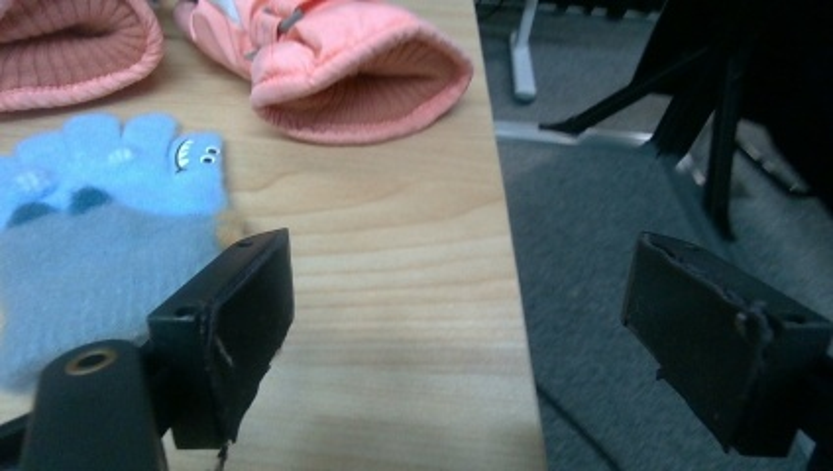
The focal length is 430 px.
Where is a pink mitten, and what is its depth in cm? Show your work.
Location: (360, 93)
Endpoints: (236, 71), (470, 71)
Apparent size = 470 − 236 = 234 px
Actual size ≈ 11.4 cm
Distance from the camera = focal length × actual size / apparent size = 430 × 11.4 / 234 = 20.9 cm
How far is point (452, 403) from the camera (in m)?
0.120
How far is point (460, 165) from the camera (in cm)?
19.2
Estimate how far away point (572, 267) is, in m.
0.975
